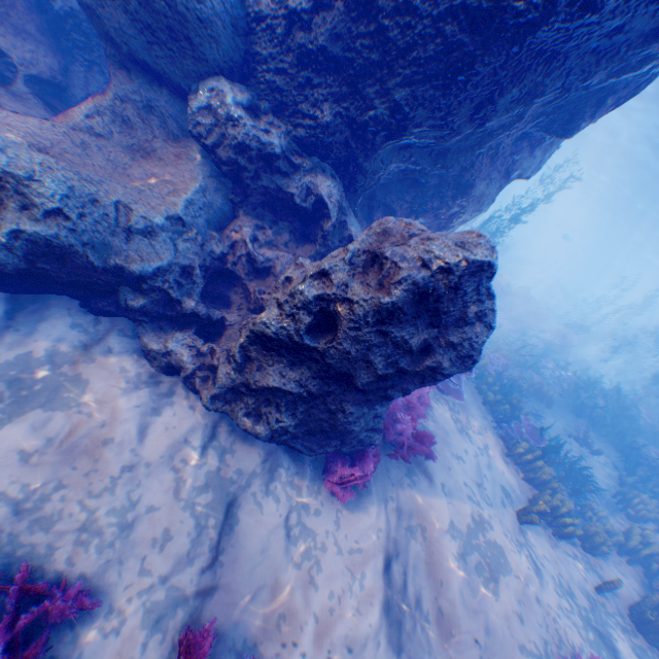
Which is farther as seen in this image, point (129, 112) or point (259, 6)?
point (129, 112)

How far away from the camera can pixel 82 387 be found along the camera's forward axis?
437 cm

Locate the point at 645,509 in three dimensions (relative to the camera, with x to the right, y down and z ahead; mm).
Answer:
(9196, 5236, 9602)

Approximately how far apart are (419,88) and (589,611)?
387 inches

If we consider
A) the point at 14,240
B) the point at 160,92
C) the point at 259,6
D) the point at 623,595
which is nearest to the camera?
the point at 14,240

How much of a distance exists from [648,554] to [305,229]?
1160 cm

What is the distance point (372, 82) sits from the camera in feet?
14.3

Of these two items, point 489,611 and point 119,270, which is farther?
point 489,611

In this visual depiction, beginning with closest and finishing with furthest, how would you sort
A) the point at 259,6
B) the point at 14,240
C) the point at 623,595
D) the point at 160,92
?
the point at 14,240 → the point at 259,6 → the point at 160,92 → the point at 623,595

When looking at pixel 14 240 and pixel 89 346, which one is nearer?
pixel 14 240

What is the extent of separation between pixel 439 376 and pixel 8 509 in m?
4.85

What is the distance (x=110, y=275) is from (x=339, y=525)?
188 inches

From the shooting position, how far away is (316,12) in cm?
412

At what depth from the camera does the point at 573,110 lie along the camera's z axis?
16.9 feet

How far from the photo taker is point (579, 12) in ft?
10.4

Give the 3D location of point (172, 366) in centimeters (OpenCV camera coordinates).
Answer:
(-225, 52, 472)

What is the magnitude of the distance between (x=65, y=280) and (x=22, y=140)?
67.8 inches

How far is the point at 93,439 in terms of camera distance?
159 inches

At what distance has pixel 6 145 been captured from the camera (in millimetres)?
3781

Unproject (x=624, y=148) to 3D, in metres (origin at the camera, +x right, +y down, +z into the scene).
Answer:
(21.66, -13.27, 24.19)

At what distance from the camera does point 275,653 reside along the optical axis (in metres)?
3.71

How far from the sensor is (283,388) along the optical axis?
3994 millimetres

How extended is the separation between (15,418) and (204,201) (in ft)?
12.1
